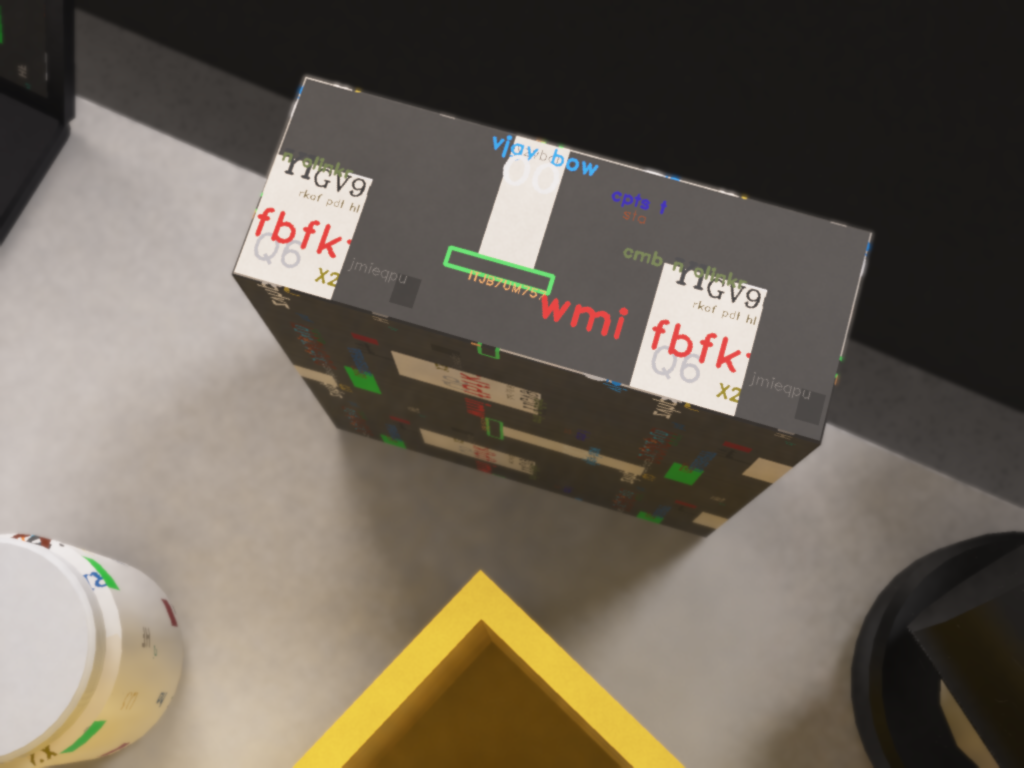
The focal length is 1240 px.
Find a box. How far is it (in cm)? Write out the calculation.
Pixel: (548, 308)
Edge pixels: (246, 235), (832, 396)
Apparent span = √((832 − 246)² + (396 − 235)²) = 608 px
Real span ≈ 16.6 cm
Depth = focal length × real span / apparent span = 1240 × 16.6 / 608 = 33.9 cm
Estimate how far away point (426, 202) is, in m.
0.348
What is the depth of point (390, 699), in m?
0.353
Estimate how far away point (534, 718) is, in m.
0.513
